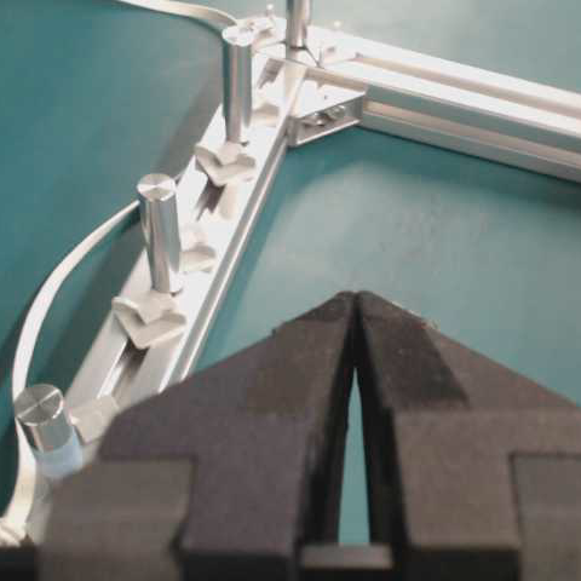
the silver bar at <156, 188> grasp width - 1cm
